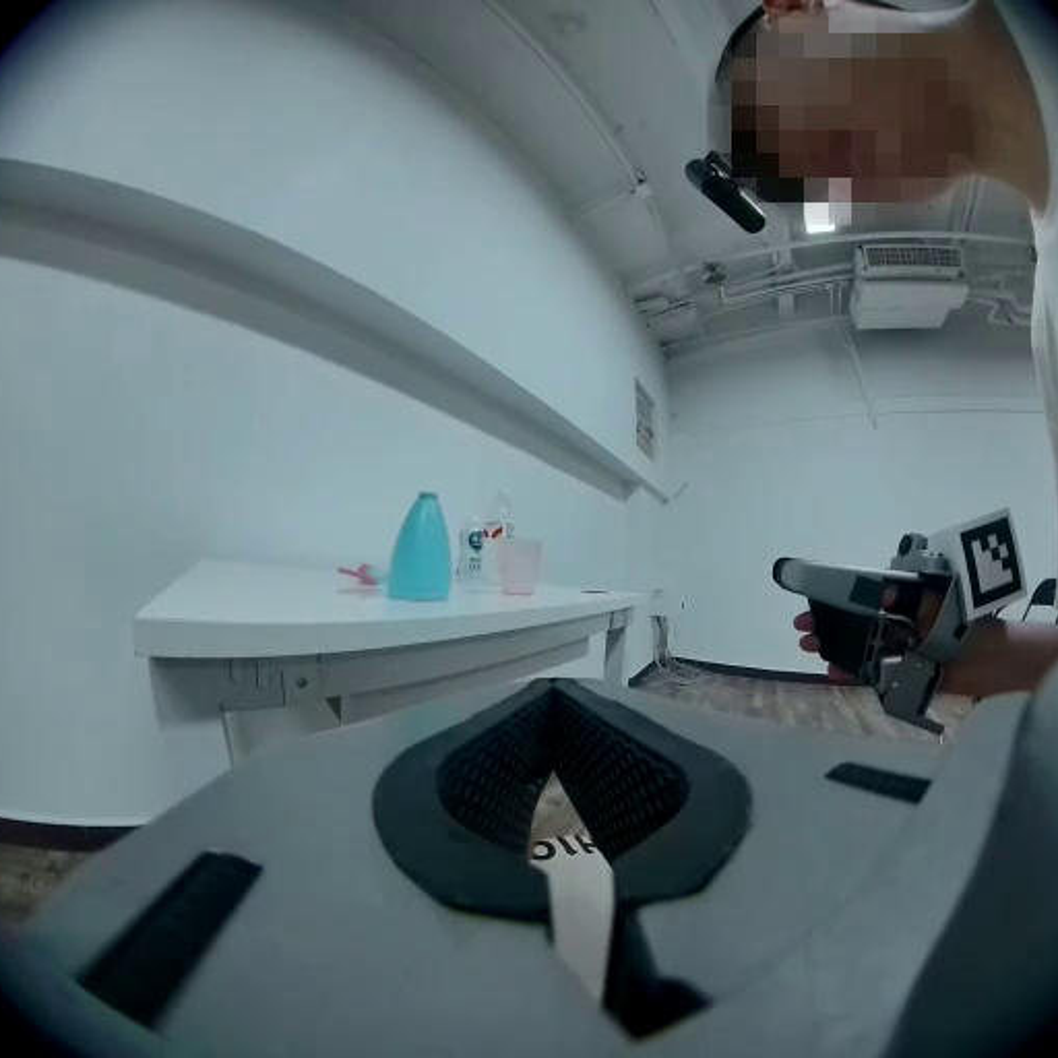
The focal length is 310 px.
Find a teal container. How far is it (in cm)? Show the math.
Position in the image: (420, 548)
Opposite edges: (395, 546), (449, 546)
Span in the image = 449 - 395 = 54 px
True span ≈ 6.9 cm
Depth = focal length · true span / span in the image = 310 · 6.9 / 54 = 39.6 cm
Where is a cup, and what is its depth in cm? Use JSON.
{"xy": [521, 569], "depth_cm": 53.4}
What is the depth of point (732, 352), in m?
2.56
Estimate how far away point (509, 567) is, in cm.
53.4
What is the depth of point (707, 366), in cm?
269.6
